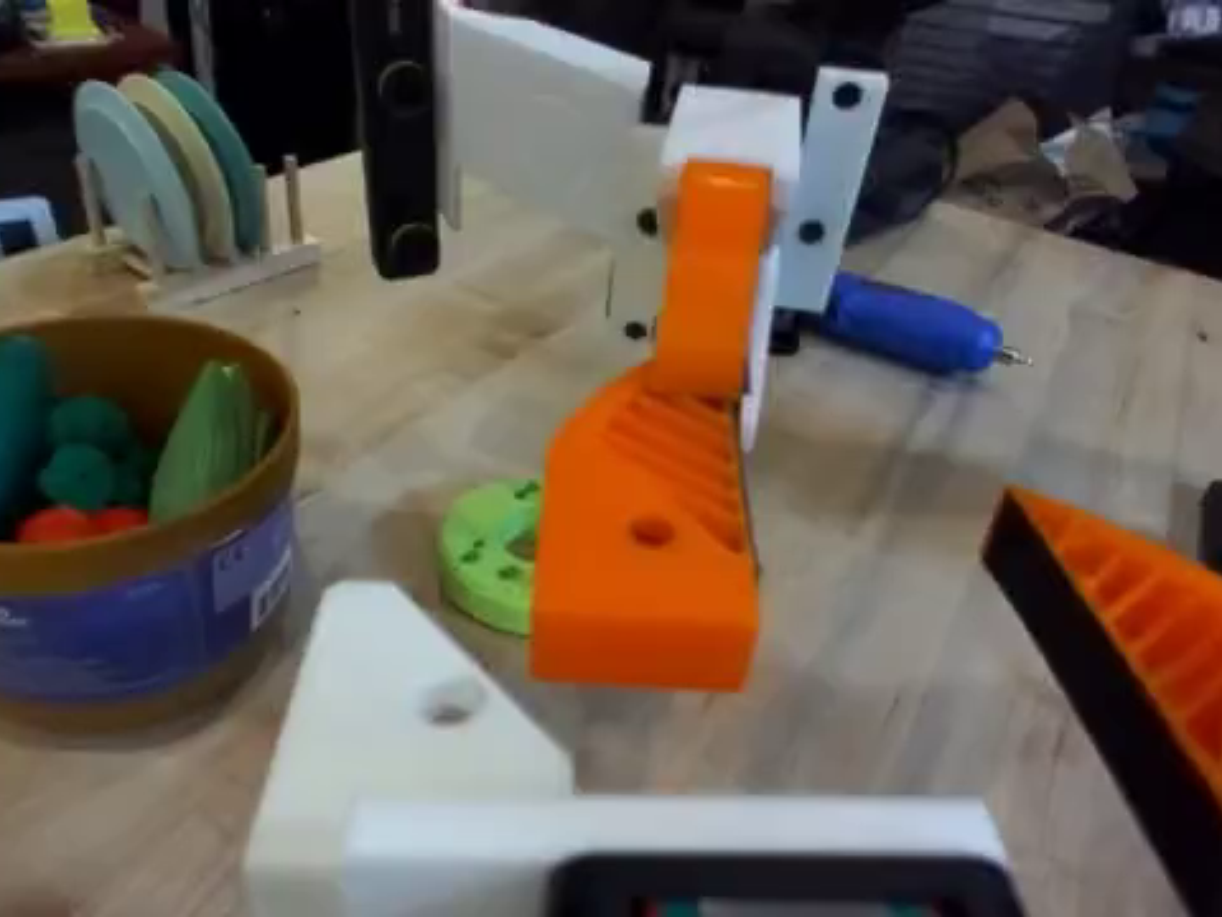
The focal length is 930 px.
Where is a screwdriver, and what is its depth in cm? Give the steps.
Pixel: (907, 324)
Endpoints: (903, 365), (927, 293)
Apparent size = √((927 − 903)² + (365 − 293)²) = 76 px
Physical size ≈ 4.8 cm
Distance from the camera = focal length × physical size / apparent size = 930 × 4.8 / 76 = 58.7 cm
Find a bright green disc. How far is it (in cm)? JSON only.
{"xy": [487, 551], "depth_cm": 39.1}
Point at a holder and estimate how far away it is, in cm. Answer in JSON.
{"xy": [240, 273], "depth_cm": 58.9}
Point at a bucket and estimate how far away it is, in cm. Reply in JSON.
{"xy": [92, 612], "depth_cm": 26.8}
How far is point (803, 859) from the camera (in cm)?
8.1
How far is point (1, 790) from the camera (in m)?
0.298
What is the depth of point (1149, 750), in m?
0.121
